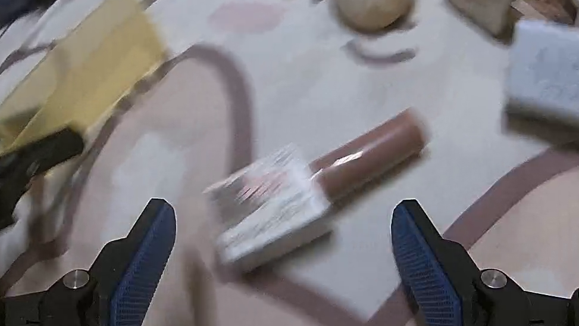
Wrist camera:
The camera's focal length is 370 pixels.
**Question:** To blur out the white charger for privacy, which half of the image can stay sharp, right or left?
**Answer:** left

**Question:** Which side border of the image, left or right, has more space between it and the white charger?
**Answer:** left

